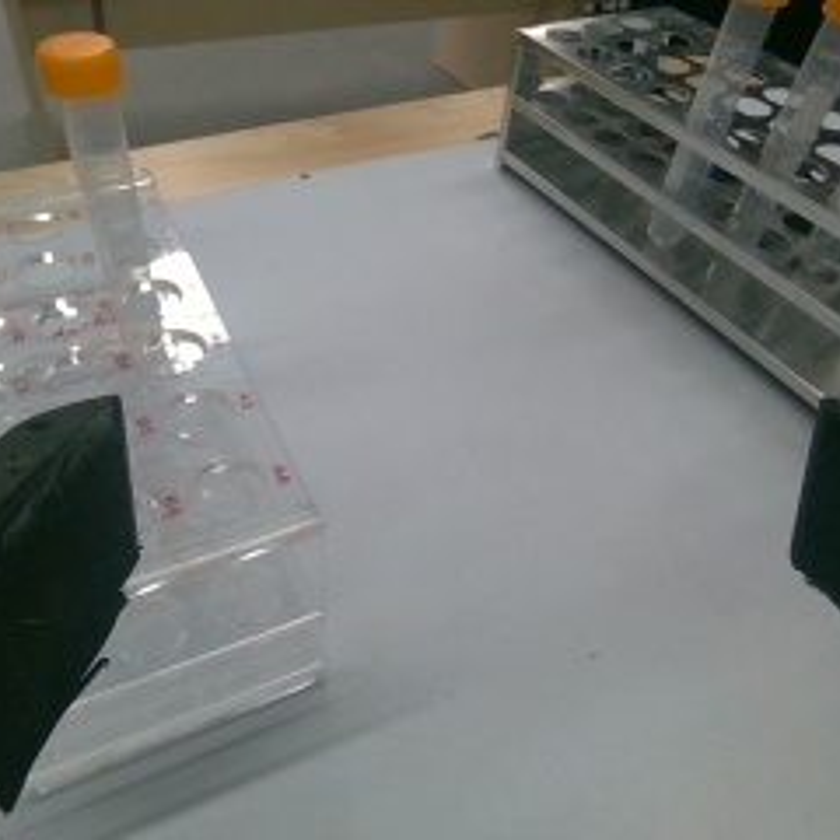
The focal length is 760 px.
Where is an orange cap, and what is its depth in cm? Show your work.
Location: (78, 57)
Opposite edges: (40, 64), (120, 64)
Apparent size = 120 - 40 = 80 px
Real size ≈ 2.0 cm
Distance from the camera = focal length · real size / apparent size = 760 · 2.0 / 80 = 19.0 cm
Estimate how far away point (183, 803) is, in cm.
18.4
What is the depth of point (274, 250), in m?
0.349
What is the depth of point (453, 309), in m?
0.327
